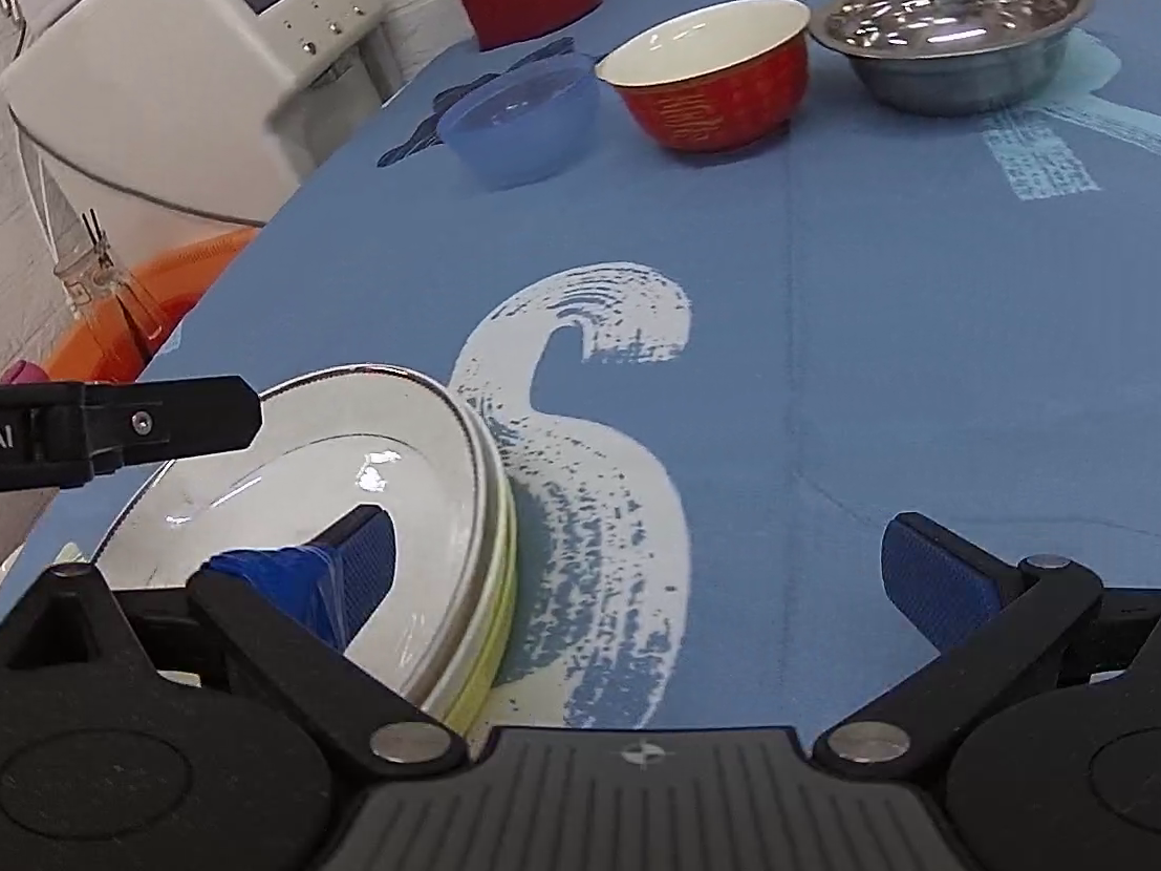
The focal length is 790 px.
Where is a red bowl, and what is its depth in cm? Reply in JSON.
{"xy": [713, 77], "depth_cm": 33.2}
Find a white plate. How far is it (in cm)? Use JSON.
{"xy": [346, 437], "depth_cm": 27.0}
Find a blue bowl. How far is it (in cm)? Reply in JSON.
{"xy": [528, 124], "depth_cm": 40.5}
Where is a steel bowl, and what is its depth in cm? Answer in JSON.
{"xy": [1005, 15], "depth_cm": 34.9}
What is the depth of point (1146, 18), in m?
0.362
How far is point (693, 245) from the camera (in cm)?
32.9
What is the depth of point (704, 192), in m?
0.360
